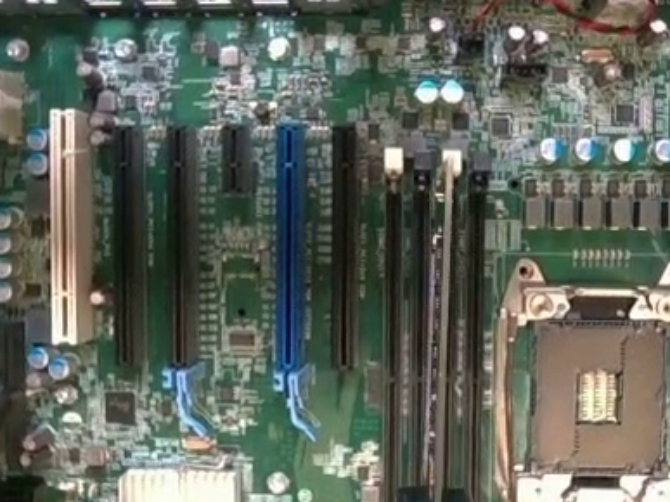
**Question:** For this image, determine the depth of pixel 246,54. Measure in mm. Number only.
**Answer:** 261

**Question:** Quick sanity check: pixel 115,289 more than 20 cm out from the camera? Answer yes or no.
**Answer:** yes

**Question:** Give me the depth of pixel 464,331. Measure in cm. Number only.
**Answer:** 25.4

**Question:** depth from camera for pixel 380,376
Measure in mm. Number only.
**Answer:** 260

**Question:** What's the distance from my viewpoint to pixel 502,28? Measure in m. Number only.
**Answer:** 0.250

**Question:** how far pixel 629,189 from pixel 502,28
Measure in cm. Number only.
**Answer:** 7.7

